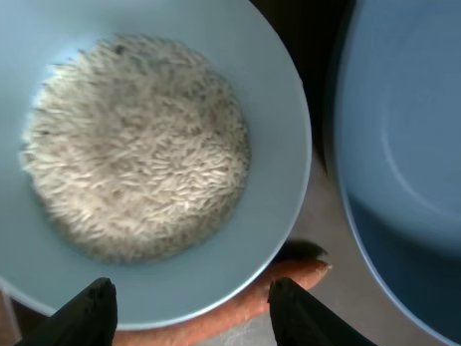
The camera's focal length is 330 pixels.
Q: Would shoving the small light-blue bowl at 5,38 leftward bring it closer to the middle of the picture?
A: no
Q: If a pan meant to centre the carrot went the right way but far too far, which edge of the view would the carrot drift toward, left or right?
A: right
